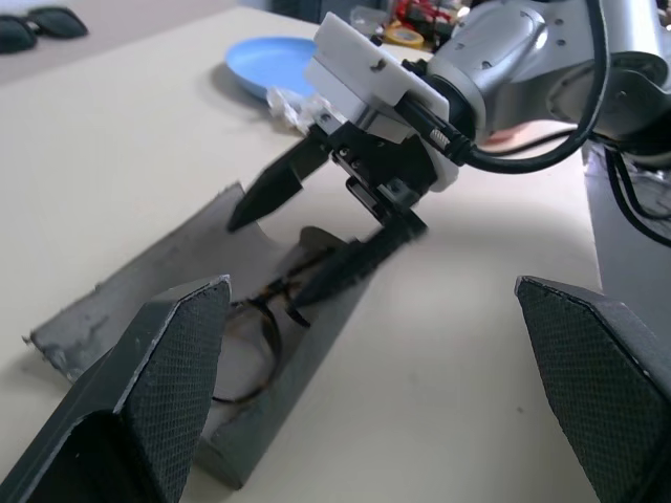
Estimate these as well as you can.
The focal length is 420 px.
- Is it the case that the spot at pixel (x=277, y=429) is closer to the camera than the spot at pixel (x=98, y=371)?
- no
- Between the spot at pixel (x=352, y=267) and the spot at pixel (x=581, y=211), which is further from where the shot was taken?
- the spot at pixel (x=581, y=211)
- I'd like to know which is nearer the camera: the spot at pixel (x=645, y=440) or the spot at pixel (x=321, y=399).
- the spot at pixel (x=645, y=440)
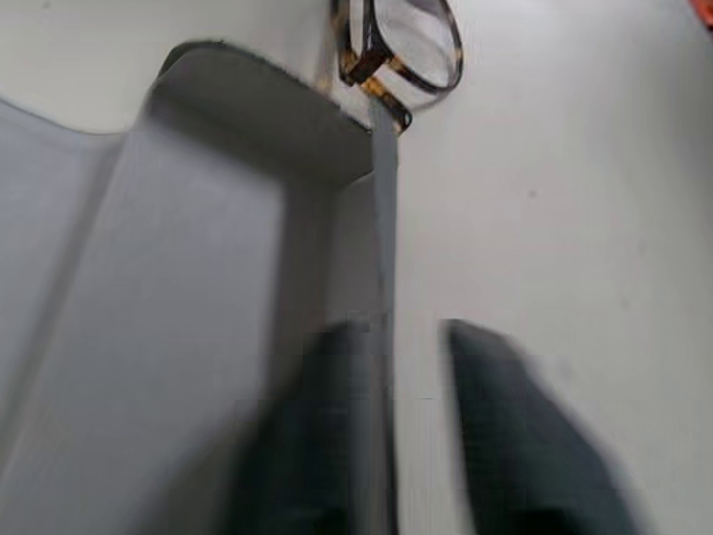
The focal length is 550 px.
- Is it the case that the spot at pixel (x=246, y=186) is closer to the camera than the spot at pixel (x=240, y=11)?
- yes
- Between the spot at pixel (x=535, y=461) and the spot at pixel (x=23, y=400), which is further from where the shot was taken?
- the spot at pixel (x=23, y=400)
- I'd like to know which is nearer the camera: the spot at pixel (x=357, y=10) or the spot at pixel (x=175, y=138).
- the spot at pixel (x=175, y=138)
